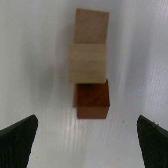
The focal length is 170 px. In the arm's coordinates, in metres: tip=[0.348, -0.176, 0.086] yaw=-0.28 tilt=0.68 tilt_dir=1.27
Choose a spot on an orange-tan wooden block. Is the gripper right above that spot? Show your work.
Orange-tan wooden block: at (91, 25)
Spot straight below the gripper: (86, 114)
Gap right in the image: about 0.004 m
Gap up in the image: about 0.079 m
Image right, in the arm's axes = (cos(yaw), sin(yaw)) = (cos(-0.28), sin(-0.28)) = (0.961, -0.276)
Image up, in the arm's axes = (-sin(yaw), cos(yaw)) = (0.276, 0.961)
Move = gap right * image right + gap up * image up = 0.004 * (0.961, -0.276) + 0.079 * (0.276, 0.961) = (0.026, 0.075) m
Target = tip + move = (0.348, -0.176) + (0.026, 0.075) = (0.374, -0.101) m
Distance to move = sqrt(0.026^2 + 0.075^2) = 0.079 m
Lined up (within 0.02 m)? 0.079 >= 0.02, so no
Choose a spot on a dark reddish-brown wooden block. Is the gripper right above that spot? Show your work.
Dark reddish-brown wooden block: at (92, 100)
Spot straight below the gripper: (86, 114)
Gap right in the image: about 0.005 m
Gap up in the image: about 0.014 m
Image right, in the arm's axes = (cos(yaw), sin(yaw)) = (cos(-0.28), sin(-0.28)) = (0.961, -0.276)
Image up, in the arm's axes = (-sin(yaw), cos(yaw)) = (0.276, 0.961)
Move = gap right * image right + gap up * image up = 0.005 * (0.961, -0.276) + 0.014 * (0.276, 0.961) = (0.009, 0.012) m
Target = tip + move = (0.348, -0.176) + (0.009, 0.012) = (0.357, -0.164) m
Distance to move = sqrt(0.009^2 + 0.012^2) = 0.015 m
Lined up (within 0.02 m)? 0.015 < 0.02, so yes
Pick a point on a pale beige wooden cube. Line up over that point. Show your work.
Pale beige wooden cube: at (87, 63)
Spot straight below the gripper: (86, 114)
Gap right in the image: about 0.002 m
Gap up in the image: about 0.046 m
Image right, in the arm's axes = (cos(yaw), sin(yaw)) = (cos(-0.28), sin(-0.28)) = (0.961, -0.276)
Image up, in the arm's axes = (-sin(yaw), cos(yaw)) = (0.276, 0.961)
Move = gap right * image right + gap up * image up = 0.002 * (0.961, -0.276) + 0.046 * (0.276, 0.961) = (0.015, 0.044) m
Target = tip + move = (0.348, -0.176) + (0.015, 0.044) = (0.363, -0.132) m
Distance to move = sqrt(0.015^2 + 0.044^2) = 0.046 m
Already lined up (within 0.02 m)? 0.046 >= 0.02, so no
